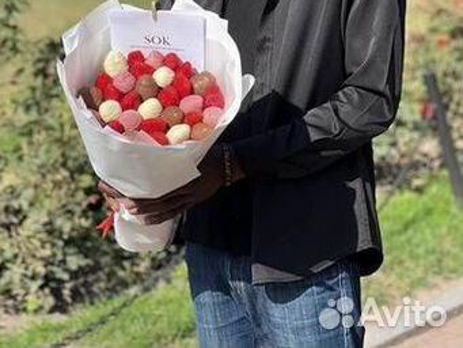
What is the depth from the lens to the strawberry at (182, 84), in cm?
322.1
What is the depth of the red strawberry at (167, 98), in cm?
319.7
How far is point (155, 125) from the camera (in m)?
3.15
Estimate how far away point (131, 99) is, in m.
3.20
